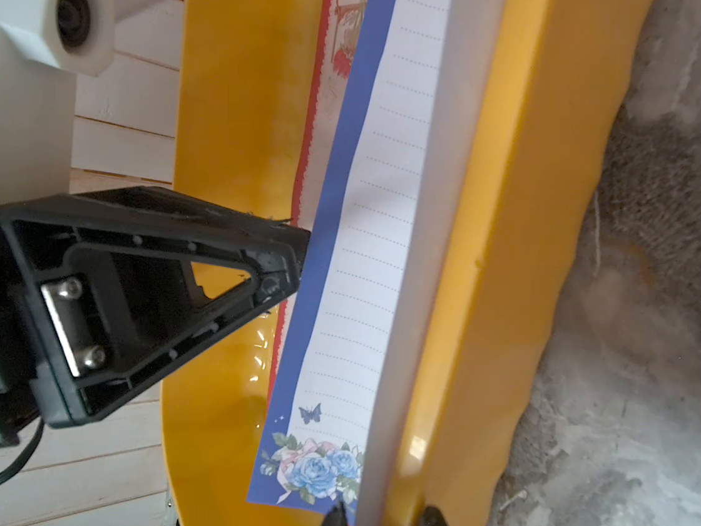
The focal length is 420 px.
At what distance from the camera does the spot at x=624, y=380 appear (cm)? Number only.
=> 11.3
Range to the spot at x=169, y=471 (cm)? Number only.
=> 28.0
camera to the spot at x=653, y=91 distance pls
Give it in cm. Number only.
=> 11.2
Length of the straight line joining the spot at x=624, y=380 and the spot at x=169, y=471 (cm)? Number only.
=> 27.7
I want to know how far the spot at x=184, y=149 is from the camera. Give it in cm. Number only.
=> 26.7
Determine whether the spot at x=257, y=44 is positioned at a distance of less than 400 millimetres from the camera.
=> yes
